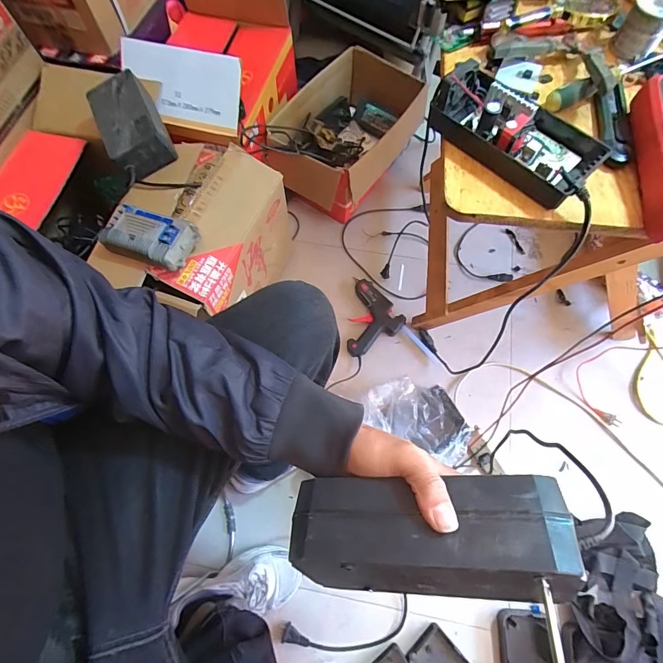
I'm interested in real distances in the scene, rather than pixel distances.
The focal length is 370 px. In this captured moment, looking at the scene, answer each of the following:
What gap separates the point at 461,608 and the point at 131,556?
65.2 centimetres

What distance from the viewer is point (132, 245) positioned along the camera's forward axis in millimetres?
611

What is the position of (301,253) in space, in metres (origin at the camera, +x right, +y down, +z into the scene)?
(-0.079, -0.209, 0.998)

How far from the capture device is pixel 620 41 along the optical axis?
0.475m

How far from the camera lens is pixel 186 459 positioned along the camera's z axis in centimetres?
39.1

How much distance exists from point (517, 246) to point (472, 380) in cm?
40.7

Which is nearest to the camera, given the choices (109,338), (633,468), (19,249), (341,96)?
(19,249)

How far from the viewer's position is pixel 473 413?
85.9 centimetres

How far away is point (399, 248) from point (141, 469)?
81.8 centimetres

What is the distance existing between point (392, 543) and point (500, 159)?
387 millimetres

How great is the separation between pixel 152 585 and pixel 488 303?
0.700 m

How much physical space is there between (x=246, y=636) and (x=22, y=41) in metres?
1.136

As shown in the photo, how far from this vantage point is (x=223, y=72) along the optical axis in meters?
0.726

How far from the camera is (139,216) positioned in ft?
2.066

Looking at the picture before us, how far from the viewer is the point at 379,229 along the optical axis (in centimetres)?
102.7

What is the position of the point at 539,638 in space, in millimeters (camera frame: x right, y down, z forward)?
(382, 562, 690)

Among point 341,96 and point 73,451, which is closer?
point 73,451

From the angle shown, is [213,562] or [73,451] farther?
[213,562]

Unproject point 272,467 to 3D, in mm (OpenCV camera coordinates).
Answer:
(-103, 241, 667)

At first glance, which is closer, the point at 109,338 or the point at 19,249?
the point at 19,249

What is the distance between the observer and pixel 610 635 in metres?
0.669

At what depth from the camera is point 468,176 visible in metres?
0.417

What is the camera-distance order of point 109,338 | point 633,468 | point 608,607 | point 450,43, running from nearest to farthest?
point 109,338 < point 450,43 < point 608,607 < point 633,468
